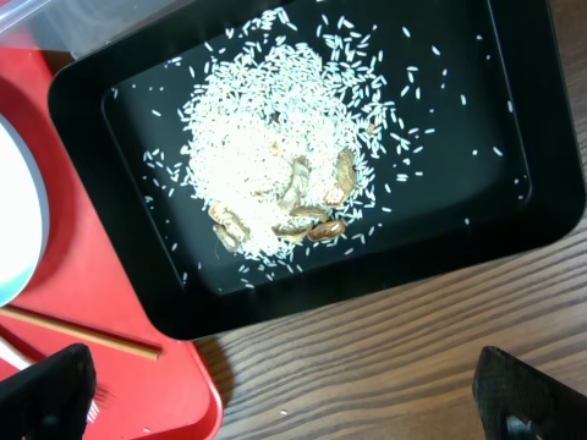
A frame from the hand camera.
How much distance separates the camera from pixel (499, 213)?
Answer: Depth: 25.4 centimeters.
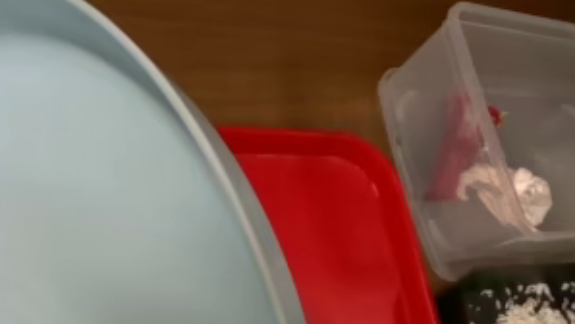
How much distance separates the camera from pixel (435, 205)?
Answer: Depth: 48.2 centimeters.
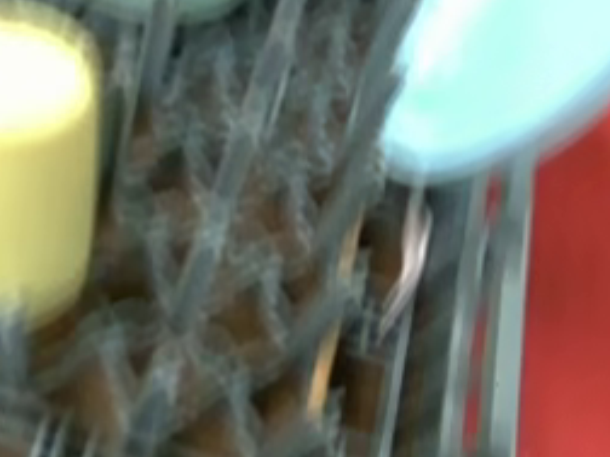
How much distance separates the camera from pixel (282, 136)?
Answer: Depth: 40.5 centimeters.
